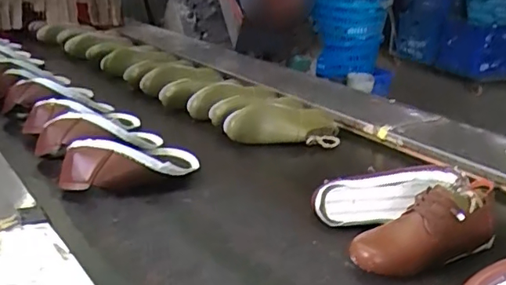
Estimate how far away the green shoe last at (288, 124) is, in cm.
108.7
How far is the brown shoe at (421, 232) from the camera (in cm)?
69.3
